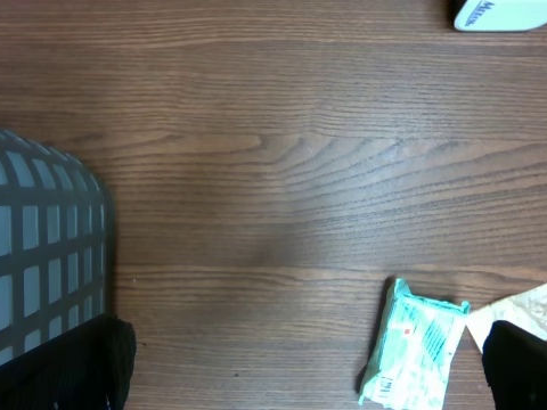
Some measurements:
<question>Looking down the gripper's axis, how far ahead of the tips is the grey slotted plastic basket at pixel column 25, row 205? [centimetres] Answer in a sentence.</question>
<answer>Projected onto the approach axis, the distance from the fingertips to the grey slotted plastic basket at pixel column 25, row 205 comes to 10.5 cm.</answer>
<question>Left or right of the gripper: the packet at pixel column 423, row 322? Answer in a sentence.</question>
<answer>Horizontally, the packet at pixel column 423, row 322 is offset from the gripper to the right.</answer>
<question>From the wrist camera view, is the grey slotted plastic basket at pixel column 25, row 205 on the gripper's left side? (yes/no)</question>
<answer>yes</answer>
<question>How far does the arm still need to advance before the fingertips are even with the packet at pixel column 423, row 322? [centimetres] Answer in a sentence.</question>
<answer>The remaining forward travel before the fingers are even with the packet at pixel column 423, row 322 is 17.6 cm.</answer>
